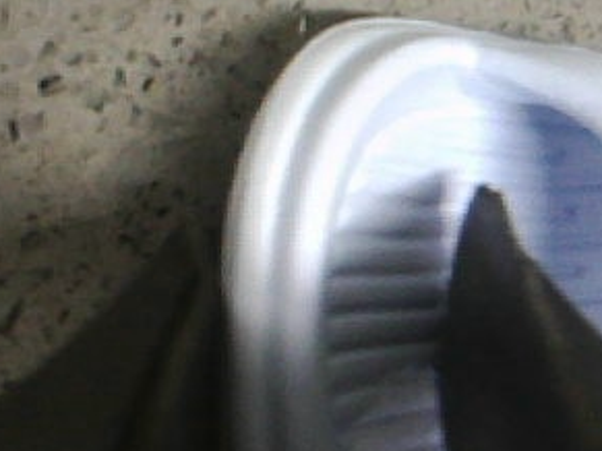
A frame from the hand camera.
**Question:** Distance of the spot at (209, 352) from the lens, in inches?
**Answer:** roughly 4.3 in

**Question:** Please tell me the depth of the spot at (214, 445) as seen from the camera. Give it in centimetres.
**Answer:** roughly 11.9 cm

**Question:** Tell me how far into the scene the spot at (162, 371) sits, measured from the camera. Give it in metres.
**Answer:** roughly 0.090 m

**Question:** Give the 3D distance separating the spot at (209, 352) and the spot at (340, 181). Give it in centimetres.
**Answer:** roughly 2.6 cm

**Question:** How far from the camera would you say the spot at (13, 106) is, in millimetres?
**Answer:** roughly 120 mm

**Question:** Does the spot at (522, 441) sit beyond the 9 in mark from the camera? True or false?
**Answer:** false

